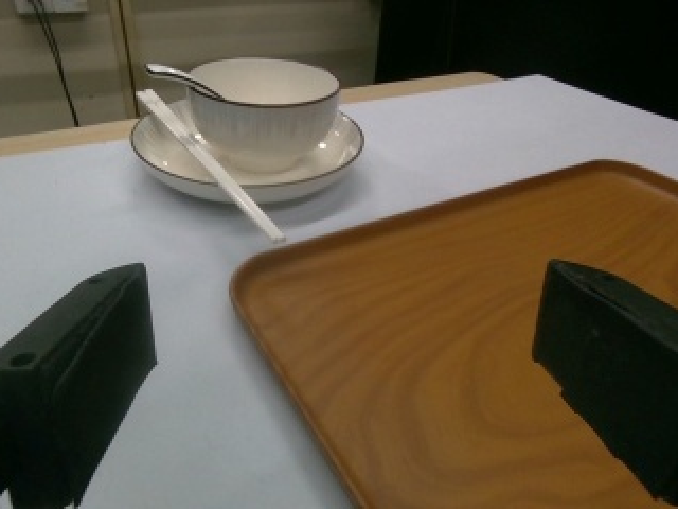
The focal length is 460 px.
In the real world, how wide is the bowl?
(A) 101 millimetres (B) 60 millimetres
(A)
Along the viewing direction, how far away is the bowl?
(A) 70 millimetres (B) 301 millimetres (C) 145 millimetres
(B)
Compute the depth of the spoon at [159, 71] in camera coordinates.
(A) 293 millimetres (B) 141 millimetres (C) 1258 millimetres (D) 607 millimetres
(A)
